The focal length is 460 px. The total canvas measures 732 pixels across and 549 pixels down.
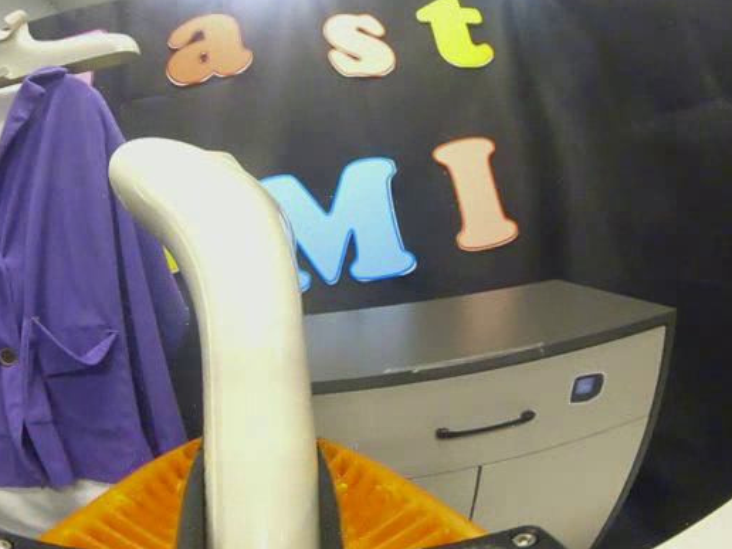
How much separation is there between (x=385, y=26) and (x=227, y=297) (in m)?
1.22

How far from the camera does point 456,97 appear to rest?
1.08m

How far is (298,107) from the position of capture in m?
1.07

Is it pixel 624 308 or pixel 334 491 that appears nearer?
pixel 334 491

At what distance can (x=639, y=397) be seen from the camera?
1.639ft

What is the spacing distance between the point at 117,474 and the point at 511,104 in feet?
3.93

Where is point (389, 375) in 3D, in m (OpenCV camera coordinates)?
(0.027, 0.117, 0.467)

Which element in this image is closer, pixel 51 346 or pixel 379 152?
pixel 51 346

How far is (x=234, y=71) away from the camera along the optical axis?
1059mm

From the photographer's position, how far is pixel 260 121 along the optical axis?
105.8 cm

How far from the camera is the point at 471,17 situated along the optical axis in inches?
42.57

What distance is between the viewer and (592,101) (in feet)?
2.94

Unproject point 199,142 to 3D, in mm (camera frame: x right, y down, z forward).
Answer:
(-399, -371, 1041)

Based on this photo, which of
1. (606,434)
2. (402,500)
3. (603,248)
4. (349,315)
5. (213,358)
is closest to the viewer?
(402,500)

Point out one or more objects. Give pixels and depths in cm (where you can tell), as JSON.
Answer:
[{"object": "pale plastic hanger", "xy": [29, 56]}, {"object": "grey cabinet", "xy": [501, 406], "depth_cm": 48.1}, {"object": "purple jacket", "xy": [31, 294], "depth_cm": 39.4}, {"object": "garment steamer", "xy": [246, 378], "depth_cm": 12.2}]

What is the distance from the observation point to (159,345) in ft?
1.52

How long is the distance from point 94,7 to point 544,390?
152.7 centimetres

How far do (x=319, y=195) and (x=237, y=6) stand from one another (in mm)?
689
